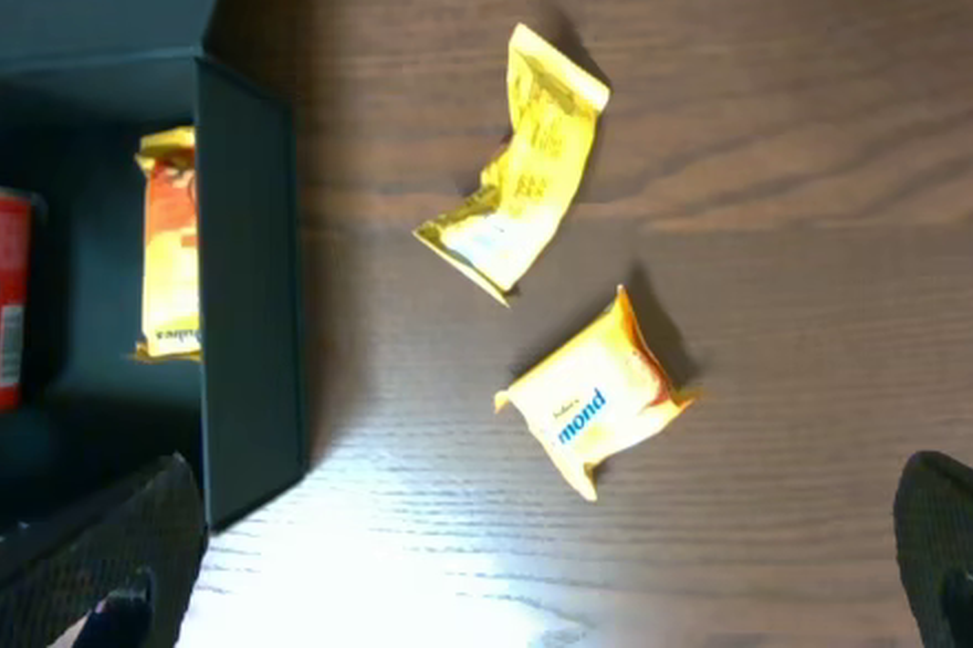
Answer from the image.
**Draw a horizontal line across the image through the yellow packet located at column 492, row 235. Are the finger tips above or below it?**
Below

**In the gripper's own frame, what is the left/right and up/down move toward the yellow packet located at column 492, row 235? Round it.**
0.02 meters to the left, 0.05 meters down

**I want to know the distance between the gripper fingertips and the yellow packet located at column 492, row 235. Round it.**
About 0.21 meters

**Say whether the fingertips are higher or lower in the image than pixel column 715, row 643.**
Higher

